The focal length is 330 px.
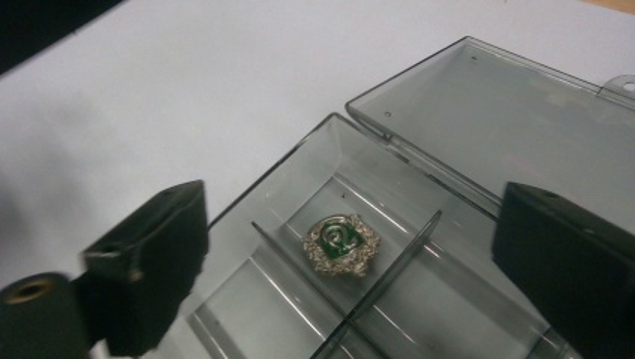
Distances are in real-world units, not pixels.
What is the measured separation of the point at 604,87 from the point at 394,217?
0.143 m

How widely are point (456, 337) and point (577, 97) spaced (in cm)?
15.1

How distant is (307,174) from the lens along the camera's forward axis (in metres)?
0.167

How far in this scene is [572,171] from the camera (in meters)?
0.162

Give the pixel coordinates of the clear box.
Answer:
[420, 314]

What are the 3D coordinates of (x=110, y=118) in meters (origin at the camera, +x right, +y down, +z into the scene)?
(-0.154, -0.045, 0.241)

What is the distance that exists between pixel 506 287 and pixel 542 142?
0.083 metres

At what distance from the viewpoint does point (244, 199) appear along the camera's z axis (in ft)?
0.442

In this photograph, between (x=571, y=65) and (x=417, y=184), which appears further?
(x=571, y=65)

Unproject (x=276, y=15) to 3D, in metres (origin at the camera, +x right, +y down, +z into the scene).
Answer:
(-0.034, -0.136, 0.270)

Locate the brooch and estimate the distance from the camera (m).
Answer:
(342,244), 0.149 m

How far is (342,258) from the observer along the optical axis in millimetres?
145

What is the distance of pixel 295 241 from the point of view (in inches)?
6.65

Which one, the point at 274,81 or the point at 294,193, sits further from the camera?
the point at 274,81

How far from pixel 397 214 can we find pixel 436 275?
0.035 m

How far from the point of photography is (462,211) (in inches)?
6.36

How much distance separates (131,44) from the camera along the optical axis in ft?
0.938

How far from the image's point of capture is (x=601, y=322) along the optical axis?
61 millimetres
